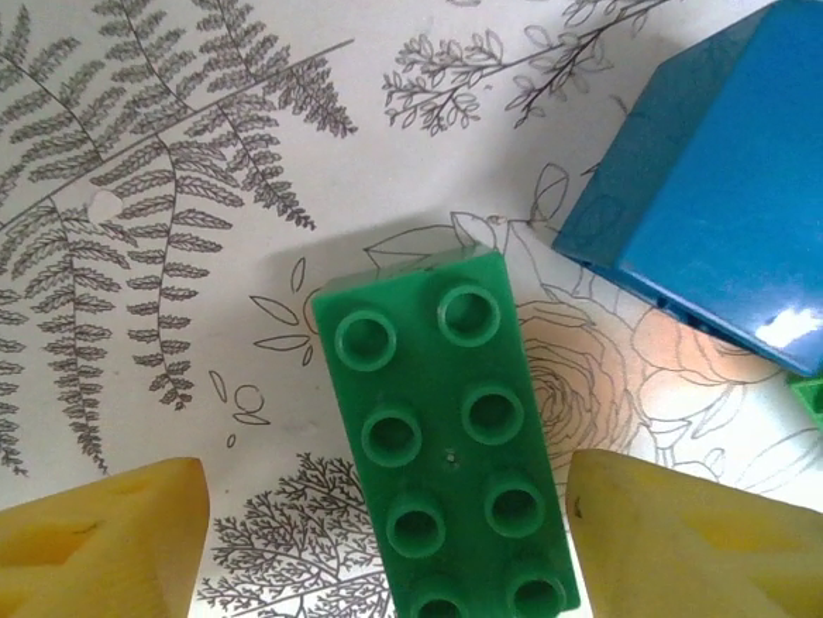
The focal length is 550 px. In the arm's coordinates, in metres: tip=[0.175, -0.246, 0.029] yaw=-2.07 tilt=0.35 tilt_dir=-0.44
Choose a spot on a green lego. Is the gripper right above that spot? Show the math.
Green lego: at (450, 435)
Where the gripper would land: (387, 481)
Gap right in the picture ≈ 0.010 m
Gap up in the picture ≈ 0.010 m
Picture right, in the arm's axes = (cos(yaw), sin(yaw)) = (cos(-2.07), sin(-2.07)) = (-0.479, -0.878)
Picture up, in the arm's axes = (-sin(yaw), cos(yaw)) = (0.878, -0.479)
Move = gap right · picture right + gap up · picture up = 0.010 · (-0.479, -0.878) + 0.010 · (0.878, -0.479) = (0.004, -0.014) m
New position = tip + move = (0.175, -0.246) + (0.004, -0.014) = (0.179, -0.260) m
Length of the move = √(0.004² + (-0.014)²) = 0.015 m
Lined up (within 0.02 m)? 0.015 < 0.02, so yes
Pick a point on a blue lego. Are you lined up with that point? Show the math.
Blue lego: at (710, 210)
Where the gripper would land: (387, 481)
Gap right in the picture ≈ 0.043 m
Gap up in the picture ≈ 0.045 m
Picture right, in the arm's axes = (cos(yaw), sin(yaw)) = (cos(-2.07), sin(-2.07)) = (-0.479, -0.878)
Picture up, in the arm's axes = (-sin(yaw), cos(yaw)) = (0.878, -0.479)
Move = gap right · picture right + gap up · picture up = 0.043 · (-0.479, -0.878) + 0.045 · (0.878, -0.479) = (0.019, -0.059) m
New position = tip + move = (0.175, -0.246) + (0.019, -0.059) = (0.194, -0.305) m
Length of the move = √(0.019² + (-0.059)²) = 0.062 m
Lined up (within 0.02 m)? 0.062 ≥ 0.02, so no
